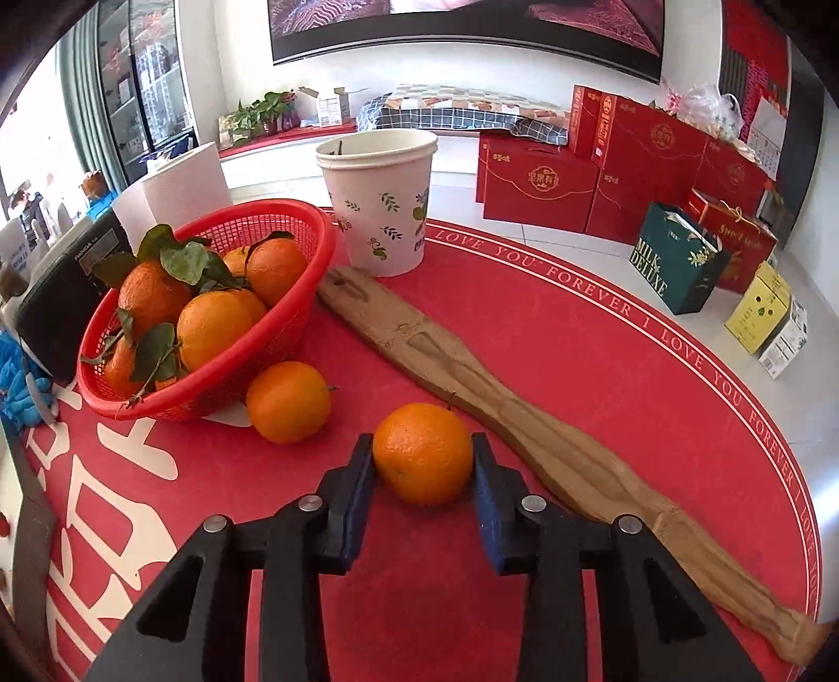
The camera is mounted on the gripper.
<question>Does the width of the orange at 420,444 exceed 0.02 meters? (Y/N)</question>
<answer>Y</answer>
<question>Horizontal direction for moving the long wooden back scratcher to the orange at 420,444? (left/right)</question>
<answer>left</answer>
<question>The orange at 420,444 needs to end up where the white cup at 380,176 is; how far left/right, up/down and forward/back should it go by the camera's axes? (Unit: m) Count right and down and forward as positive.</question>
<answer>[-0.020, -0.117, +0.042]</answer>
